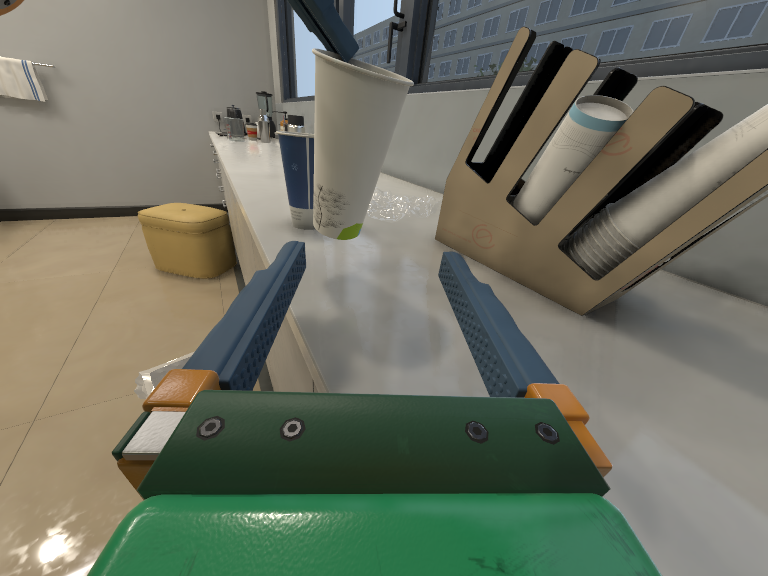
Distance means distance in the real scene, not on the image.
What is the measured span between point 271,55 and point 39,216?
2538mm

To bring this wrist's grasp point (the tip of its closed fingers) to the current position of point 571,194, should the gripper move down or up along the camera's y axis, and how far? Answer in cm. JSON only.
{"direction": "up", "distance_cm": 9.5}

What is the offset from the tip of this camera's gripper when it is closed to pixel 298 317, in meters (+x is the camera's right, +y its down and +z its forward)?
(-0.084, 0.048, 0.125)

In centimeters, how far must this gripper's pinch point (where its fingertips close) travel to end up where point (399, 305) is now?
17.0

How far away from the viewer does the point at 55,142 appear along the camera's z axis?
229.0 centimetres

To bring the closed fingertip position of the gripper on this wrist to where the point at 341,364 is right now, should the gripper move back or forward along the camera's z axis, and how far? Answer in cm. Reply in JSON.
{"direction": "forward", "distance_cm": 7.4}

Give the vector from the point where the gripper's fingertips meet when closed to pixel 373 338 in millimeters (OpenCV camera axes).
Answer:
(-5, 67, 107)

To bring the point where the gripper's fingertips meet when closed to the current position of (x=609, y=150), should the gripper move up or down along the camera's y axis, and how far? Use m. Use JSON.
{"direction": "up", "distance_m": 0.129}

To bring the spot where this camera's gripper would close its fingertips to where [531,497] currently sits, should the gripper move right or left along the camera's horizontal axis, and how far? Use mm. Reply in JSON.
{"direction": "right", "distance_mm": 31}

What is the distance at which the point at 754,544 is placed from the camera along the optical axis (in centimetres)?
15.4

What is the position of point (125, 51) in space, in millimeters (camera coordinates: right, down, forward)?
(-2091, -1913, 2244)

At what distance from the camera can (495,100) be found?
39.2 centimetres

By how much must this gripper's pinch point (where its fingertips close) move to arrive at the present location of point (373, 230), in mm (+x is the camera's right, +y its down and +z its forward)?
(-16, -100, 398)

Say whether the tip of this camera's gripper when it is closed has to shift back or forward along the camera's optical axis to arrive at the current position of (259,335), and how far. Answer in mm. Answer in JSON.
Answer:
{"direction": "back", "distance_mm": 72}

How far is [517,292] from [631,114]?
8.65 inches

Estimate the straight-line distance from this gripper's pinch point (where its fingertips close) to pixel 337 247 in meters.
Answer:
0.314

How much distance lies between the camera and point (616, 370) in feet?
0.880

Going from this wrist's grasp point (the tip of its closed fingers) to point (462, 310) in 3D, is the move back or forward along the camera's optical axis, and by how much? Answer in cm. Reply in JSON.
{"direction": "back", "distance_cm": 4.0}

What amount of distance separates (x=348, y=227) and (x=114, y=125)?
337.7cm

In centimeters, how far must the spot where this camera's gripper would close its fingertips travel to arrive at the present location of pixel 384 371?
11.4
